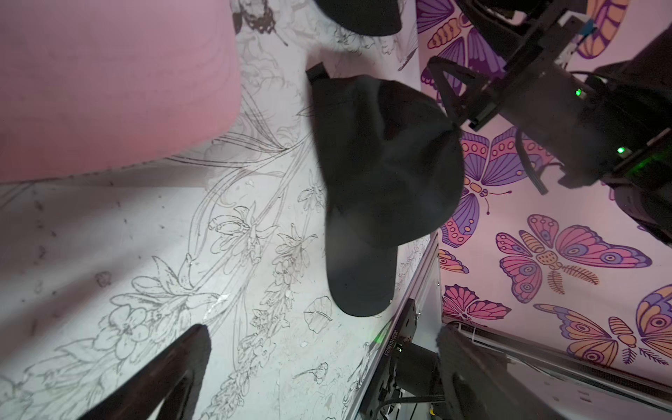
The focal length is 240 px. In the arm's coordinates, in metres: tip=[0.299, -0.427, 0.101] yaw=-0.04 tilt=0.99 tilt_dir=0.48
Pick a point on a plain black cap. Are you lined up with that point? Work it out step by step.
Plain black cap: at (386, 134)
Spot straight below the gripper: (216, 289)
Error right in the image ~ 0.096 m
Error up in the image ~ 0.097 m
Image right, in the arm's axes = (cos(yaw), sin(yaw)) = (cos(-0.04), sin(-0.04)) = (0.999, -0.040)
Image up, in the arm's axes = (-sin(yaw), cos(yaw)) = (0.040, 0.999)
Move = error right * image right + error up * image up = 0.096 * (0.999, -0.040) + 0.097 * (0.040, 0.999) = (0.100, 0.093) m
New position = tip + move = (0.299, -0.427) + (0.100, 0.093) = (0.399, -0.334) m
Distance to move = sqrt(0.100**2 + 0.093**2) = 0.137 m
Lined up (within 0.02 m)? 0.137 >= 0.02, so no
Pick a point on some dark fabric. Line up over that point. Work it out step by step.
Dark fabric: at (372, 18)
Spot straight below the gripper: (216, 289)
Error right in the image ~ 0.140 m
Error up in the image ~ 0.214 m
Image right, in the arm's axes = (cos(yaw), sin(yaw)) = (cos(-0.04), sin(-0.04)) = (0.999, -0.040)
Image up, in the arm's axes = (-sin(yaw), cos(yaw)) = (0.040, 0.999)
Move = error right * image right + error up * image up = 0.140 * (0.999, -0.040) + 0.214 * (0.040, 0.999) = (0.148, 0.208) m
New position = tip + move = (0.299, -0.427) + (0.148, 0.208) = (0.447, -0.219) m
Distance to move = sqrt(0.148**2 + 0.208**2) = 0.255 m
Already lined up (within 0.02 m)? 0.255 >= 0.02, so no
